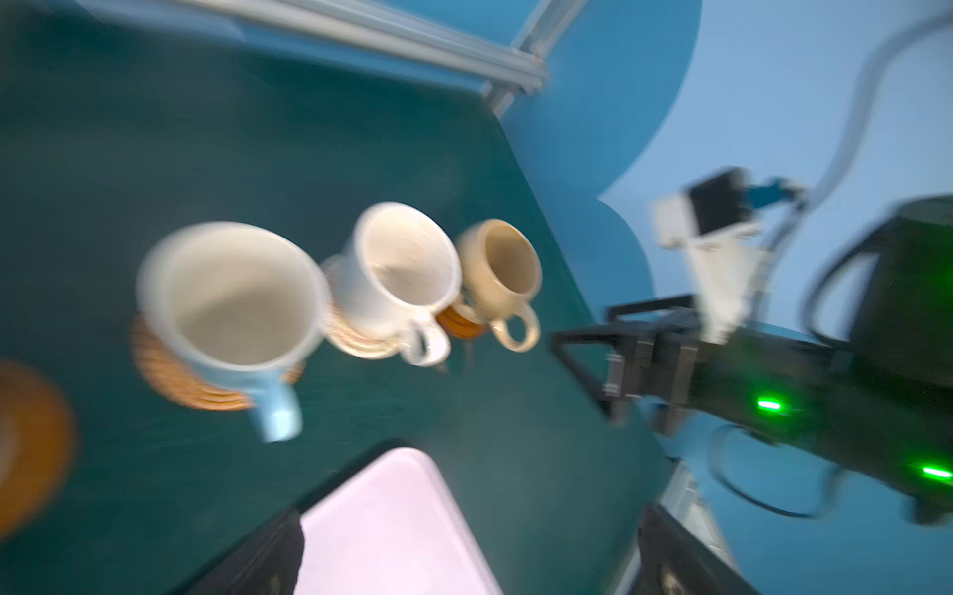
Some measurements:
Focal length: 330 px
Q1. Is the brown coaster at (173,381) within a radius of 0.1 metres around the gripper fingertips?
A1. No.

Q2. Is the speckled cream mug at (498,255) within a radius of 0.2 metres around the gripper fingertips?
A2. No.

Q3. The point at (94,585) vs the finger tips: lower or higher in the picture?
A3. Lower.

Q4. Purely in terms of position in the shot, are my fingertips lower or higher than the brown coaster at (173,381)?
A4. Lower.

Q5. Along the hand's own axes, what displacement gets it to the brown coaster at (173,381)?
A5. 0.207 metres to the left, 0.048 metres down and 0.137 metres forward.

